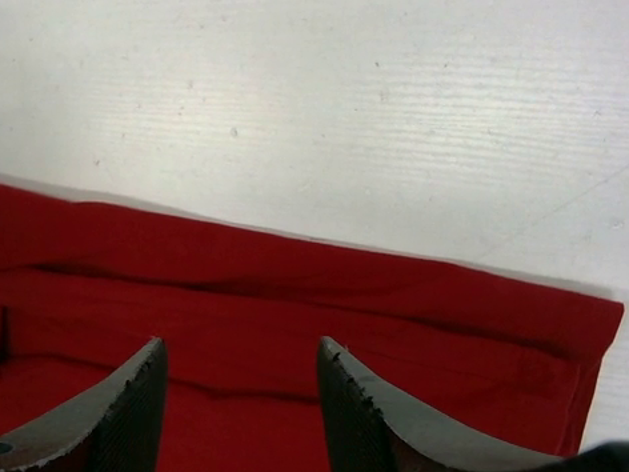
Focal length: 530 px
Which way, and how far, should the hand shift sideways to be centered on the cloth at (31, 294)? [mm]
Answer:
left: 150
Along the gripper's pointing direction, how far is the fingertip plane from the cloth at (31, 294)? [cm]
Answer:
14.0
